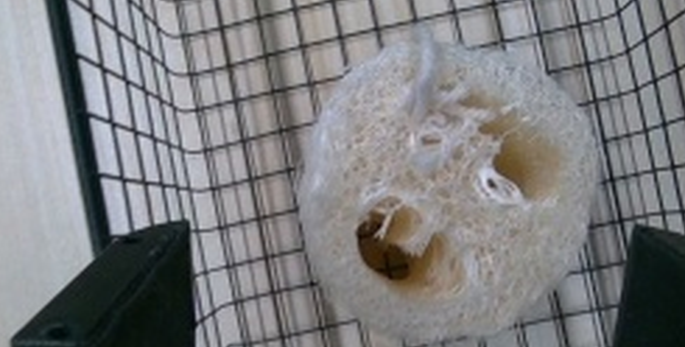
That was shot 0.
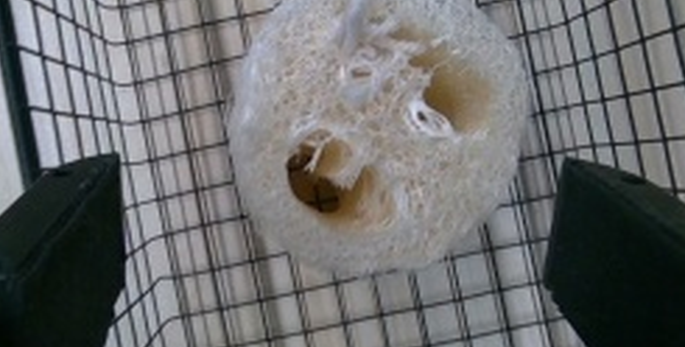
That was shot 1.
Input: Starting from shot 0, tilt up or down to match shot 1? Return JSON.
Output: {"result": "down"}
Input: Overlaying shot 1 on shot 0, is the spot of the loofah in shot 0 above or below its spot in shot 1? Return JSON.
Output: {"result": "below"}
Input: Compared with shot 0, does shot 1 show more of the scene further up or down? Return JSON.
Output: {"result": "down"}
